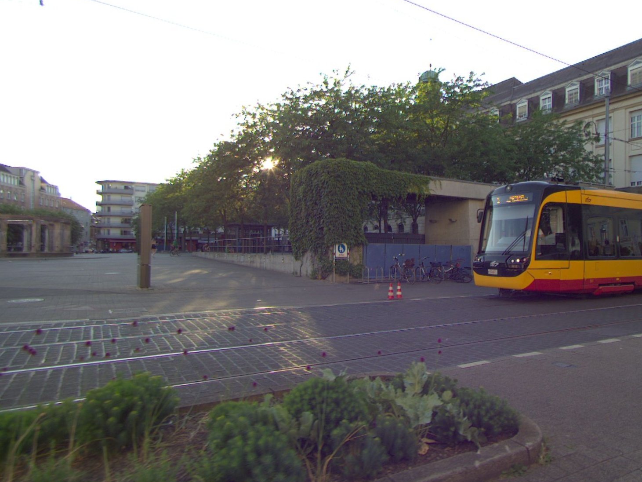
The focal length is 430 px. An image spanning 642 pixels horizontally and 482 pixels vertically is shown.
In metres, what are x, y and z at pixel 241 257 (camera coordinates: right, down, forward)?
(-5.33, 1.07, 29.40)

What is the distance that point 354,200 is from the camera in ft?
61.0

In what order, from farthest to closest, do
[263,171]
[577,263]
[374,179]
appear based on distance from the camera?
[263,171]
[374,179]
[577,263]

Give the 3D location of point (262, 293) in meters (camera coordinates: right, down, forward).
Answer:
(-1.83, 1.59, 13.86)

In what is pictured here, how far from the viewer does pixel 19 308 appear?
1064 centimetres

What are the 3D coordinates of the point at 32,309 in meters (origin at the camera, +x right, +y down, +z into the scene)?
(-6.74, 1.53, 10.58)

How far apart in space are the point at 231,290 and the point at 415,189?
401 inches

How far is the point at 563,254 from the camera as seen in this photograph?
12.0 meters

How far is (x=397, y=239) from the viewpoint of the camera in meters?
24.6

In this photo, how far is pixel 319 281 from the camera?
1744 centimetres

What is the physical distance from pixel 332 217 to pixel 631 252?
10699 mm

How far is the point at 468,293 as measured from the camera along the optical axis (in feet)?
44.9

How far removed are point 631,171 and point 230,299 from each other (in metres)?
46.7

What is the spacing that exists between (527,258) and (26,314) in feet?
40.6

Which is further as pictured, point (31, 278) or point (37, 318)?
point (31, 278)

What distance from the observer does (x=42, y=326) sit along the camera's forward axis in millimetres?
8115

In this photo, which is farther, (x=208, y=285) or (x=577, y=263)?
(x=208, y=285)

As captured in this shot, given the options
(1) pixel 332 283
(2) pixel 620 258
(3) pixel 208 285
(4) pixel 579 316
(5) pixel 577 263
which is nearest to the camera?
(4) pixel 579 316

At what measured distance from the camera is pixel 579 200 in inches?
485

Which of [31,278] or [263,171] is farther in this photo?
[263,171]

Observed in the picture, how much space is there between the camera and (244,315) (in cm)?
926

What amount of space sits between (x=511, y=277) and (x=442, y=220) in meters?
12.0

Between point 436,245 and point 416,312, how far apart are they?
1184 cm
